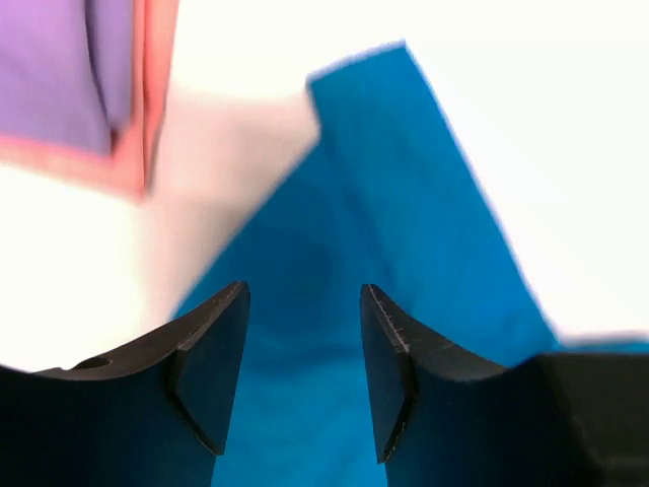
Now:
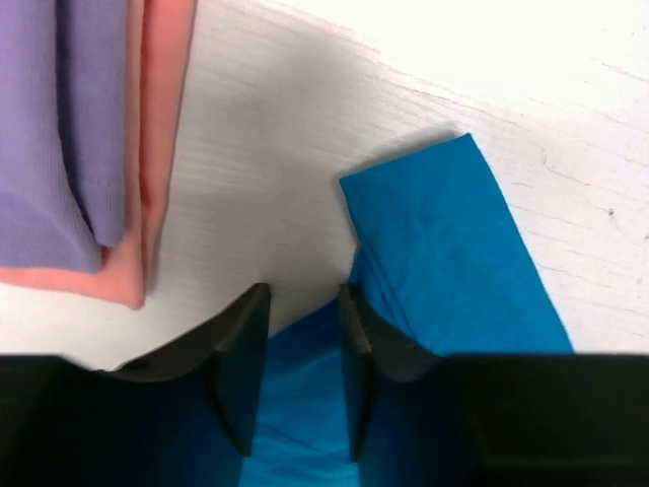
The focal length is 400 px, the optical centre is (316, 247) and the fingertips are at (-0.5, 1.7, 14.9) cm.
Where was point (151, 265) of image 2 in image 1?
[150, 168]
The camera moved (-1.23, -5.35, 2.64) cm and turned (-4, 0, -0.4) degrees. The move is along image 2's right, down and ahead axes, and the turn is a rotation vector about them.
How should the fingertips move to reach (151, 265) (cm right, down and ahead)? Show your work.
In image 1: (150, 168)
Lens distortion: small
With the camera's turn undone = (150, 168) rotated by (4, 0, 0.4) degrees = (148, 137)
Disparity in y = 137 - 265 = -128 px
Pixels from centre = 137 - 247 = -110 px
Depth = (focal length · move down - pixels from centre · move ahead) / disparity = (400 · (-5.35) - (-110) · 2.64) / (-128) = (-2140 - (-290.4)) / (-128) = -1849.6 / (-128) = 14.4 cm
Right of the camera = (x - centre x) · depth / focal length = (151 - 316) · 14.4 / 400 = -5.9 cm
Down from the camera = (y - centre y) · depth / focal length = (265 - 247) · 14.4 / 400 = 0.6 cm
Offset = (right, down, depth) - fingertips = (-5.9, 0.6, 14.4) - (-0.5, 1.7, 14.9) = (-5.4, -1.1, -0.5) cm
Would closing now pinch that exact spot? no
